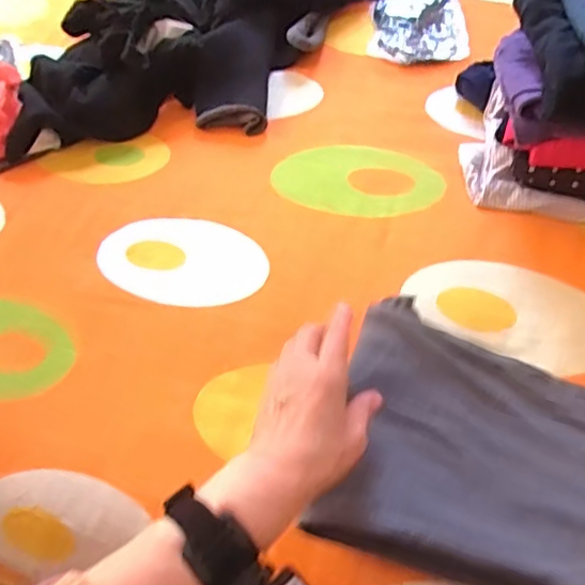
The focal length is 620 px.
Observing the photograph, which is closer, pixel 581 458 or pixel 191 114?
pixel 581 458

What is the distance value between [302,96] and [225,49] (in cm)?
11.9

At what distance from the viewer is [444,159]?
2.250 feet

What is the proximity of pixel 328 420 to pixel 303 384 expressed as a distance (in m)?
0.03

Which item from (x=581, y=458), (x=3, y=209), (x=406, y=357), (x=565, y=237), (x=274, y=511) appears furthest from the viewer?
(x=3, y=209)

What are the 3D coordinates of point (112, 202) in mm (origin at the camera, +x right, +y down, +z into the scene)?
(-205, -103, 710)

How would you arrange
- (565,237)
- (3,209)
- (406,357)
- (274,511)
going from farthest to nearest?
(3,209) → (565,237) → (406,357) → (274,511)

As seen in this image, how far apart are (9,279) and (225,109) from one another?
31.8 centimetres

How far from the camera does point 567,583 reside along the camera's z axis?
0.40 m

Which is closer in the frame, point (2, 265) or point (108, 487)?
point (108, 487)

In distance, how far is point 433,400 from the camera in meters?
0.49

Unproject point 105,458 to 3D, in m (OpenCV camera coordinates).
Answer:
(-0.160, 0.141, 0.534)

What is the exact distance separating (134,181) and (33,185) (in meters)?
0.12

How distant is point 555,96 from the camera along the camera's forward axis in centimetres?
50.3

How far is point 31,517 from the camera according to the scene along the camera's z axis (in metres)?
0.52

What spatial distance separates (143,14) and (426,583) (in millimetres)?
752

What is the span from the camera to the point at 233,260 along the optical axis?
636 mm

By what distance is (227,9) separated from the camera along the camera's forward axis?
85.4cm

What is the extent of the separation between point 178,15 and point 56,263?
39.4cm

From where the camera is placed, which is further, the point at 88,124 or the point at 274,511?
the point at 88,124

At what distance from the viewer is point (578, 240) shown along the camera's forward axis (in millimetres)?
610

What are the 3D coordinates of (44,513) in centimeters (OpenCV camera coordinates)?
(-20.5, 18.3, 52.0)

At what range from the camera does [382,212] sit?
0.65 metres
